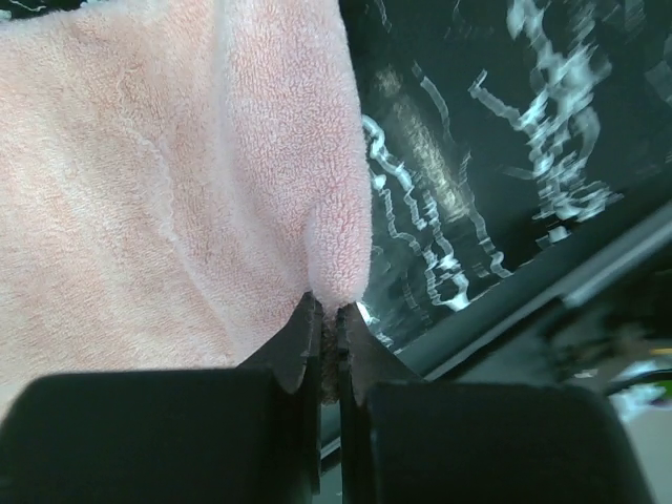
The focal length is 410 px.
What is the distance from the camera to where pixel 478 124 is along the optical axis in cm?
24.8

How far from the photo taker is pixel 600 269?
0.972 feet

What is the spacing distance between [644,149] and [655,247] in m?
0.074

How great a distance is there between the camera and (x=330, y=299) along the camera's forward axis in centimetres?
13.4

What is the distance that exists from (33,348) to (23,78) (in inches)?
4.62

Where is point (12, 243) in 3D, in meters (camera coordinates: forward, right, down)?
(0.176, -0.142, -0.006)

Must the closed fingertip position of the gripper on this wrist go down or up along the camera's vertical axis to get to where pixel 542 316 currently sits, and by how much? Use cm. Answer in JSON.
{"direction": "down", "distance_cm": 2.4}

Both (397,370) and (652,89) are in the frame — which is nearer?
(397,370)

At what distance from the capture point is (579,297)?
293mm

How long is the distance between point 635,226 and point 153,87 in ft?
1.073

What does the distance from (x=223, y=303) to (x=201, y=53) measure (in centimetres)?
10.2

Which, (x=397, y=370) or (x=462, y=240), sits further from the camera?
(x=462, y=240)

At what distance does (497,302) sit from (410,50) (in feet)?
0.563

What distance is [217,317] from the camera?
0.181 metres

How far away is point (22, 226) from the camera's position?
17.5 centimetres

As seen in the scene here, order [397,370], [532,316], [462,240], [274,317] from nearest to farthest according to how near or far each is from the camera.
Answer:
[397,370], [274,317], [462,240], [532,316]

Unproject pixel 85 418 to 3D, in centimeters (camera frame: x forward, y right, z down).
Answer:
(3.2, -2.0, 1.3)

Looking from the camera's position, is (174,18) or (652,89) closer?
(174,18)

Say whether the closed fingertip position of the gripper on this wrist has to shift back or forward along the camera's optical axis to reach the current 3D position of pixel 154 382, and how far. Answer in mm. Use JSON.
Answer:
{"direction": "back", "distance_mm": 116}

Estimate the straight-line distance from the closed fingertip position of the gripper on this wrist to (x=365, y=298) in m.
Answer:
0.105

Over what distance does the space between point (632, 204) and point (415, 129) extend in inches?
7.13

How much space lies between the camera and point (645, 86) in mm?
273

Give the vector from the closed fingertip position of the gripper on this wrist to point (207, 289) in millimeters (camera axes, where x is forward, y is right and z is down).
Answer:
(30, -55, -5)

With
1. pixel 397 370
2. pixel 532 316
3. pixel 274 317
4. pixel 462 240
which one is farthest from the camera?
pixel 532 316

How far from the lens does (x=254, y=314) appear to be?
16.9cm

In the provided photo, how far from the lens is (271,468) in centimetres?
4.3

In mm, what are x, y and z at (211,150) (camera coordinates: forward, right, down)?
(163, -50, -42)
